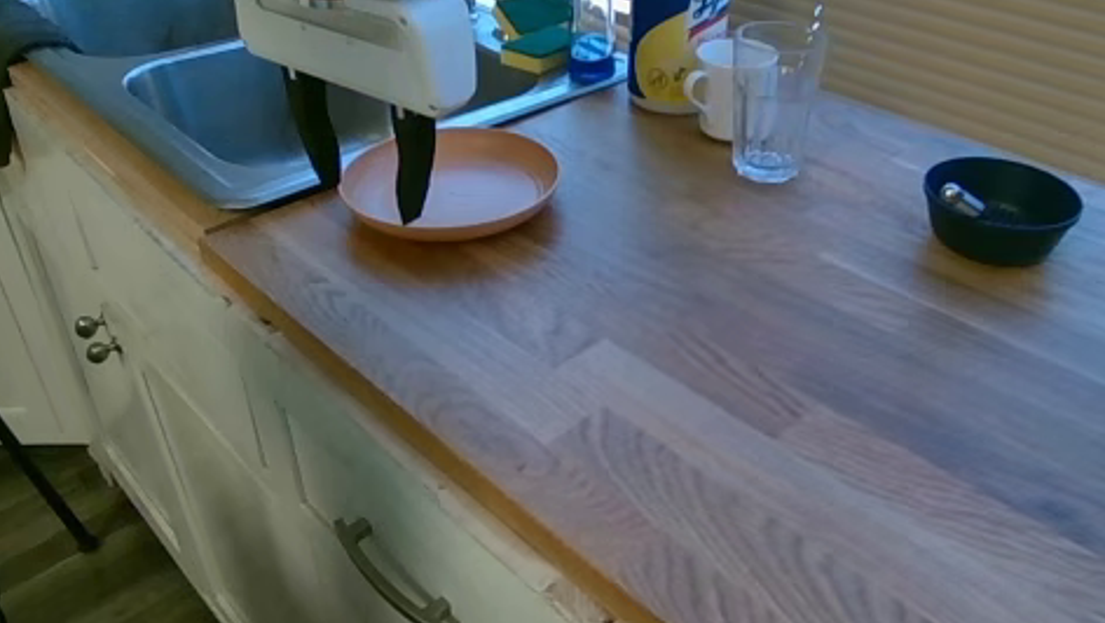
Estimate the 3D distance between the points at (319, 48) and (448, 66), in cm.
11.0
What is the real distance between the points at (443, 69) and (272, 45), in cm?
16.2
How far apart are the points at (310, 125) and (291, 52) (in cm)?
5.9
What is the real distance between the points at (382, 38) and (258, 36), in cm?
13.1
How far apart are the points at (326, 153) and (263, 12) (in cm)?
10.9
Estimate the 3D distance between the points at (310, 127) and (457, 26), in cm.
17.5
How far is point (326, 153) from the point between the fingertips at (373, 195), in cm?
4.7
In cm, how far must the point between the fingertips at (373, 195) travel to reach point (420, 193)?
5.4
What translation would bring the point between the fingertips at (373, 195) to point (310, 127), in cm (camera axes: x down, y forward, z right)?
-4.9, -1.1, -4.3
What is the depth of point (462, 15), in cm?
56.3
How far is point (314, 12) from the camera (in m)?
0.604
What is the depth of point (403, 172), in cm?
63.0
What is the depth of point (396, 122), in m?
0.611
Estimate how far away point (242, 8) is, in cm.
64.5
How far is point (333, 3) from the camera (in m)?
0.589
